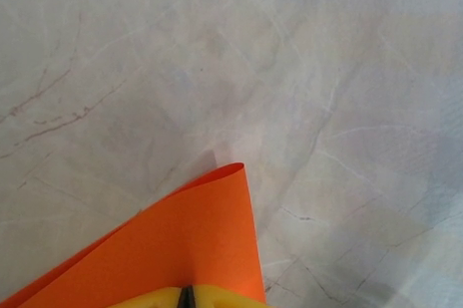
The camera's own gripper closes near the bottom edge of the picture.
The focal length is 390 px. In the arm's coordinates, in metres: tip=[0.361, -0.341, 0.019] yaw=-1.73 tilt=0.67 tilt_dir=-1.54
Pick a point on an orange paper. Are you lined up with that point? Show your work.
Orange paper: at (167, 244)
Going straight down, the gripper lands at: (183, 303)
Gap right in the picture ≈ -0.006 m
Gap up in the picture ≈ 0.019 m
Picture right, in the arm's axes = (cos(yaw), sin(yaw)) = (cos(-1.73), sin(-1.73)) = (-0.159, -0.987)
Picture up, in the arm's axes = (-sin(yaw), cos(yaw)) = (0.987, -0.159)
Move = gap right × picture right + gap up × picture up = -0.006 × (-0.159, -0.987) + 0.019 × (0.987, -0.159) = (0.020, 0.003) m
Goal = tip + move = (0.361, -0.341) + (0.020, 0.003) = (0.381, -0.338) m
Distance to move = √(0.020² + 0.003²) = 0.02022 m
Lined up (within 0.02 m)? 0.02022 ≥ 0.02, so no
